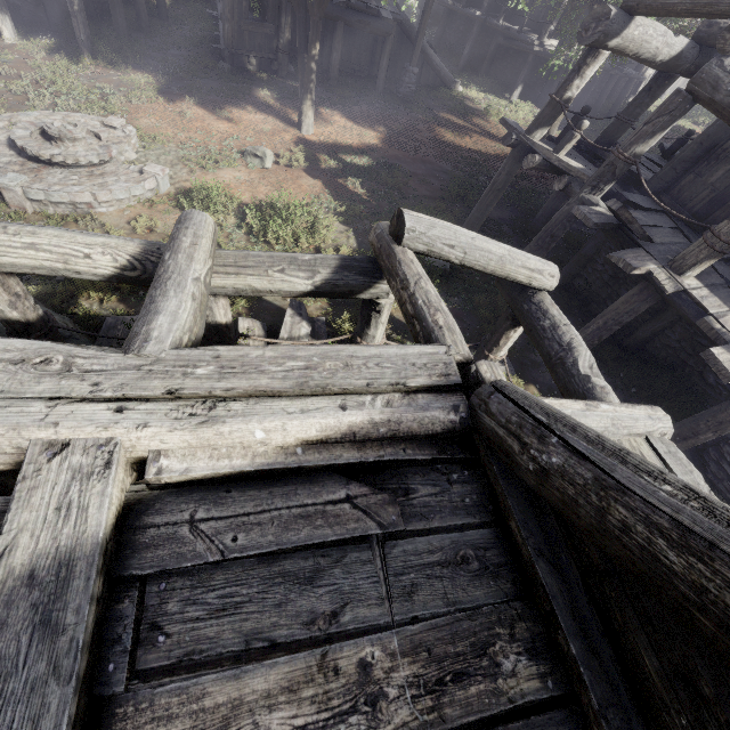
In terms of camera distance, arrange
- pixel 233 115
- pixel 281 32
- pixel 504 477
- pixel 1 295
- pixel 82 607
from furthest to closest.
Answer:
1. pixel 281 32
2. pixel 233 115
3. pixel 1 295
4. pixel 504 477
5. pixel 82 607

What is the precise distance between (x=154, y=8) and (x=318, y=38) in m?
13.5

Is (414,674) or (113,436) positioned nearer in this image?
(414,674)

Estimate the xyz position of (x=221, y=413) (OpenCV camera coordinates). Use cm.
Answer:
(-81, 27, 206)

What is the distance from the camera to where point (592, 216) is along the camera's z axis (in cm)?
642

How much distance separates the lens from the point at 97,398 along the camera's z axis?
6.52 ft

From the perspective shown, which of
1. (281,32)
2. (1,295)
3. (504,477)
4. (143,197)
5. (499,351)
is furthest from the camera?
(281,32)

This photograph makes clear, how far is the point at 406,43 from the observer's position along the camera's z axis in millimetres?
18062

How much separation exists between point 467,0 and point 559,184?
22.4 m

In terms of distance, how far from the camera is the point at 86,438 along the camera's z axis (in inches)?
72.4

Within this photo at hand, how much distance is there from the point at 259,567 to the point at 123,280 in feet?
11.8

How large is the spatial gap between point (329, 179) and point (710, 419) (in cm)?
1071

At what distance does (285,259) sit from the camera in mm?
4332

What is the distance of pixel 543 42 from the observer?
1909cm

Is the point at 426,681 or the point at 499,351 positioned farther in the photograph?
the point at 499,351

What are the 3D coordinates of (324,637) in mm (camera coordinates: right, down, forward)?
(-192, 1292, 1733)

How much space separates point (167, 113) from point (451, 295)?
10.9m

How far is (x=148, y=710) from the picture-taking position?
1.46 metres

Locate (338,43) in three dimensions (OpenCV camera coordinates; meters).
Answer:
(-1.15, -13.73, 15.61)

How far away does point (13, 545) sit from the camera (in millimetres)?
1536

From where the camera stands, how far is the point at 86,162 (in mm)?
8203

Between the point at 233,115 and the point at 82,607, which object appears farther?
the point at 233,115

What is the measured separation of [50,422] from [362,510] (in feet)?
5.44
